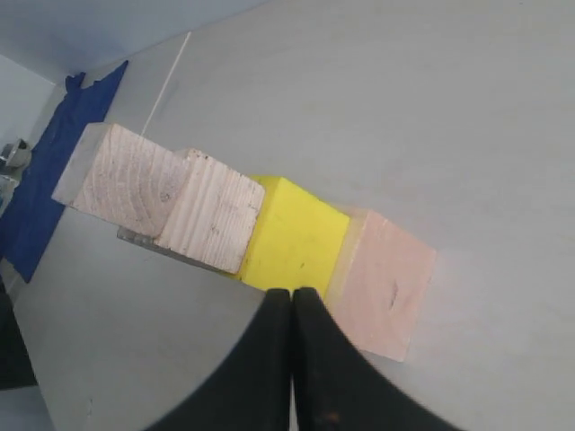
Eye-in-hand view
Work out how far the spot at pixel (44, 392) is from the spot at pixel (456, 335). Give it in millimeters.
Somewhere around 677 mm.
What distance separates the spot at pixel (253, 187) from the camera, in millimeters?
It's roughly 226 mm from the lens.
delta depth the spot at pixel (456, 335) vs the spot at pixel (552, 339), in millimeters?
Approximately 37 mm.
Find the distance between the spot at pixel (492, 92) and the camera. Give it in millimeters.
About 333 mm.
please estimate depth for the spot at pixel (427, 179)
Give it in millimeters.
It's roughly 343 mm from the lens.
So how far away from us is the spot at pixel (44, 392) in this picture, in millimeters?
Somewhere near 699 mm.
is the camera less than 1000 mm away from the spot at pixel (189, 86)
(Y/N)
Y
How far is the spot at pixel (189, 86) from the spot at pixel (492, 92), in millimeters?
Looks like 563 mm.
